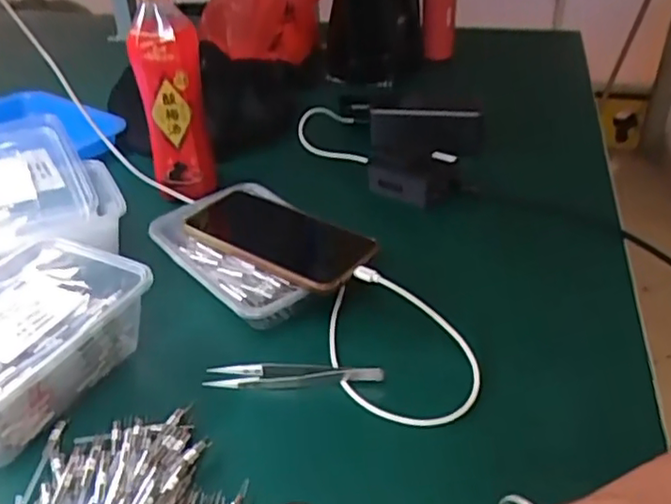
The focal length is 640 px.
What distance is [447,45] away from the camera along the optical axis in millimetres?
1101

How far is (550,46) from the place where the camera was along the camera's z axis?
124.0 centimetres

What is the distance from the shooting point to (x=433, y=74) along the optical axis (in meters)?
1.08

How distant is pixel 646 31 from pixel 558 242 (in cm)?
205.5

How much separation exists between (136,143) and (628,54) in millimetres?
2220

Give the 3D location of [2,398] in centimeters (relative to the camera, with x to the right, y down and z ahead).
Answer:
(-19.9, 8.7, 38.4)

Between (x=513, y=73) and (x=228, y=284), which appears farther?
(x=513, y=73)

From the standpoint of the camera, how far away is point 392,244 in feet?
2.21

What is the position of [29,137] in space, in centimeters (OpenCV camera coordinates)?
(-30.6, -11.4, 64.5)

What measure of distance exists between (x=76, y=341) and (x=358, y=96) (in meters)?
0.58

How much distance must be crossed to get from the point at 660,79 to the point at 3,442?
98.38 inches

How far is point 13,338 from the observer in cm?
42.1

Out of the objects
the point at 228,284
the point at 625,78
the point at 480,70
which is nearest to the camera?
the point at 228,284

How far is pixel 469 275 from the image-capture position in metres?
0.68

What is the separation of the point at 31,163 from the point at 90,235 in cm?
11.6

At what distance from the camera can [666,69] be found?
7.693 feet

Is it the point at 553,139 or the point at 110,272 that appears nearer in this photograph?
the point at 110,272

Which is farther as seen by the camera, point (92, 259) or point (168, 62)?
point (168, 62)

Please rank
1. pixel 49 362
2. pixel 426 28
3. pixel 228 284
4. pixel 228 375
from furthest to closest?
pixel 426 28, pixel 228 284, pixel 228 375, pixel 49 362

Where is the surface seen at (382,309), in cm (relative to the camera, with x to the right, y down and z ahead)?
(3.7, 4.5, 50.0)

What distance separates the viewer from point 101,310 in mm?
442

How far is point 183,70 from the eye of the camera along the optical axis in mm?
616

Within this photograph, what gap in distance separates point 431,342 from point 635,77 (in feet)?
7.86
